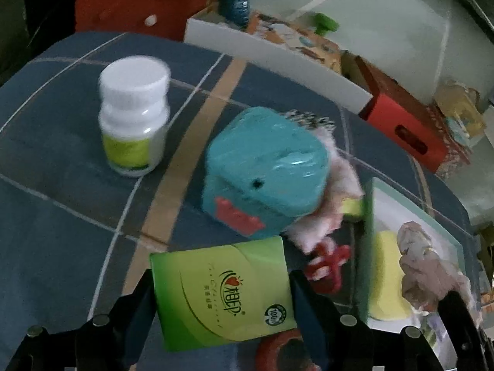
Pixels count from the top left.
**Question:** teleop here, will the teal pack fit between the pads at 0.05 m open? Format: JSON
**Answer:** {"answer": false}

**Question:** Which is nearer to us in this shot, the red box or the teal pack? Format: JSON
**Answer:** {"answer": "teal pack"}

